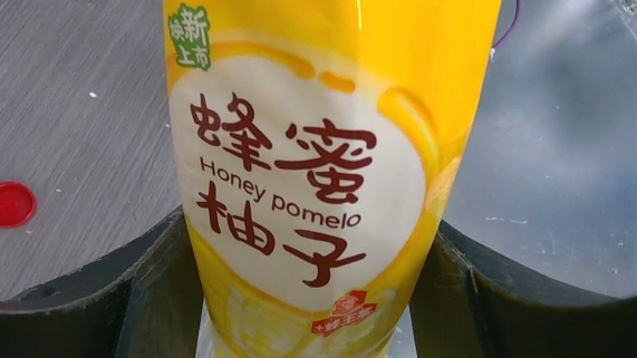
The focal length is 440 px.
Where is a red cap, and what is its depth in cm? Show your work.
Position in the image: (7, 202)
Edges: (8, 181), (8, 228)
Size in pixels = 228 - 181 = 47 px
True size ≈ 3.3 cm
Depth = focal length · true size / size in pixels = 440 · 3.3 / 47 = 30.9 cm
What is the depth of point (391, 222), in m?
0.09
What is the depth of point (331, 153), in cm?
7.4
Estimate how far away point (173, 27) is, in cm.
7.7
